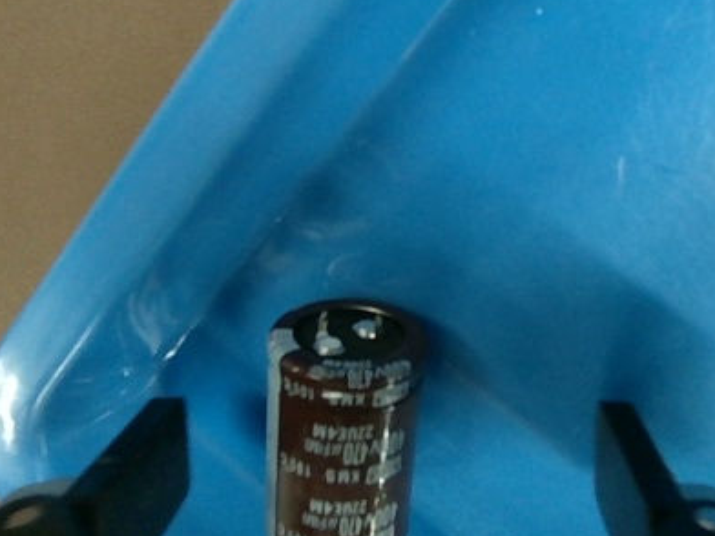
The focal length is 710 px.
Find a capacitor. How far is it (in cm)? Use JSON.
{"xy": [343, 356], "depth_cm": 12.7}
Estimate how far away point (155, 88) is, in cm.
14.7
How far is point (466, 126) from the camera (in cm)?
13.4
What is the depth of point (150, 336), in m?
0.14
